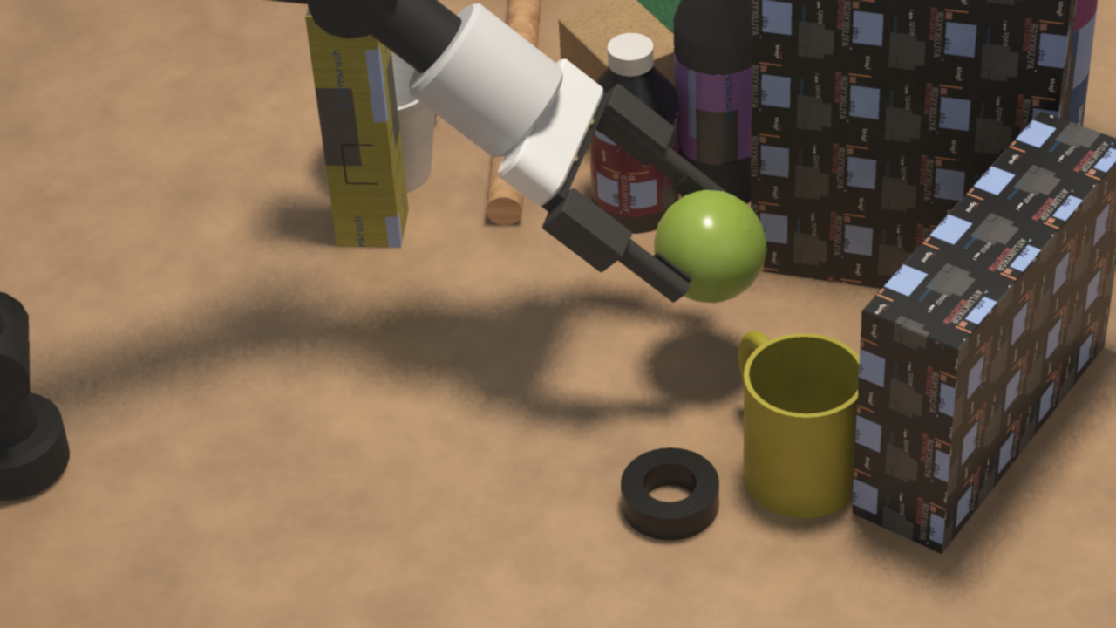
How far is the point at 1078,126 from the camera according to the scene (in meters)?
1.51

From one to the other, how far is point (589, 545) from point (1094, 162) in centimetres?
37.5

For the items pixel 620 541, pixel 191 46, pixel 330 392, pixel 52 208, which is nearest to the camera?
pixel 620 541

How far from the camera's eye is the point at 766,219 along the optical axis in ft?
5.38

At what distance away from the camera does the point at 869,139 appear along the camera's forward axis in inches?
61.95

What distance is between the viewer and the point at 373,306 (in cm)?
166.5

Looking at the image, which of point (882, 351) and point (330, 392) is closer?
point (882, 351)

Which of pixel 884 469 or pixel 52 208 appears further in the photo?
pixel 52 208

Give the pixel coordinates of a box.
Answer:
(984, 331)

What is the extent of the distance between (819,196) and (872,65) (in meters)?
0.11

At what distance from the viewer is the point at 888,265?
1638 mm

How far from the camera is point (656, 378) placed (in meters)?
1.60

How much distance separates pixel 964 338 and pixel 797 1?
26.2 cm

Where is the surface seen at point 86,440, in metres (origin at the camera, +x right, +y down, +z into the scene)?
(-0.298, 0.080, 1.583)

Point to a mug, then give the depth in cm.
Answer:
(793, 445), 146.4 cm

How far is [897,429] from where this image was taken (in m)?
1.44

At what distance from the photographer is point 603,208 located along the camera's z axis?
1705mm

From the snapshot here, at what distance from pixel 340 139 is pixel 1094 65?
566 mm

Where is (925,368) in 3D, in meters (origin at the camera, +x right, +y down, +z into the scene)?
(0.204, 0.030, 1.391)
